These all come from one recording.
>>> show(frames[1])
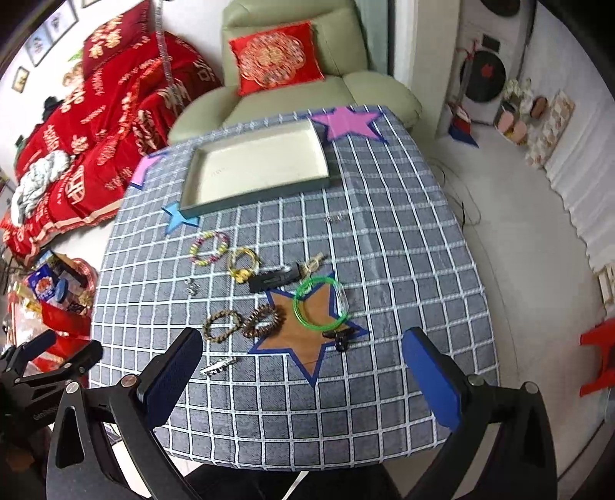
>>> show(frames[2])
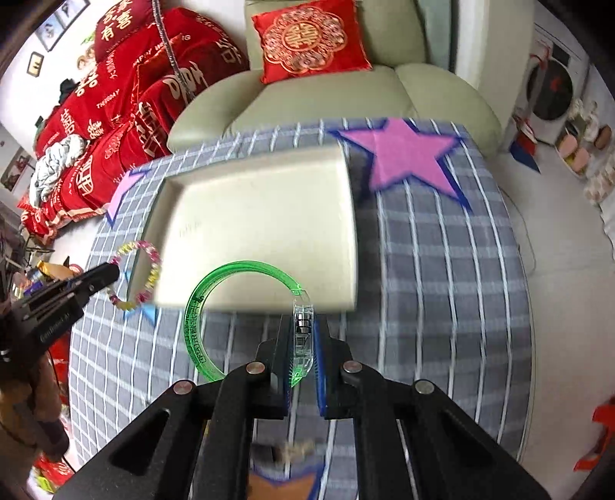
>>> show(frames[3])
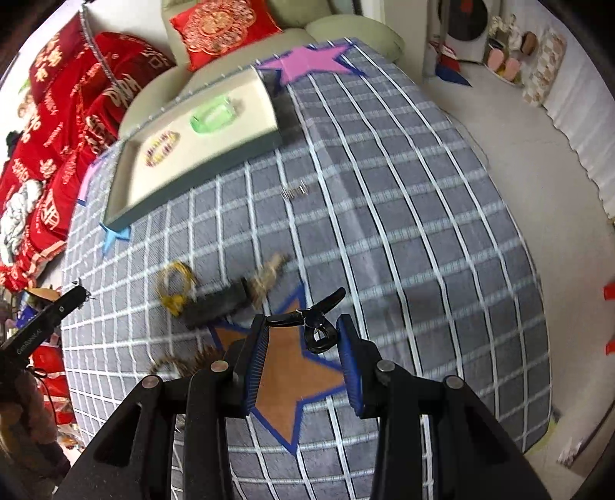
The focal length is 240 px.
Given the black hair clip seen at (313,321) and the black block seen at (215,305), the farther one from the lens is the black block.
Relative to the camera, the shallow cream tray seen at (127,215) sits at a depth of 10.3 inches.
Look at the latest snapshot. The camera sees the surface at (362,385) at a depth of 2.6 inches.
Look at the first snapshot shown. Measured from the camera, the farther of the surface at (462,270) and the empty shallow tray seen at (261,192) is the empty shallow tray seen at (261,192).
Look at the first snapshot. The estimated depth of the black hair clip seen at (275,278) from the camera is 13.7 inches.
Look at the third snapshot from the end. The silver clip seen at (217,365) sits 11.8 inches from the camera.
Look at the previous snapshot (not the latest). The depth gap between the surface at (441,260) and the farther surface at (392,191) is 1.7 inches.
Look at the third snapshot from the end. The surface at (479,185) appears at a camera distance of 41.3 inches.
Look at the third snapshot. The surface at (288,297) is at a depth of 8.2 inches.
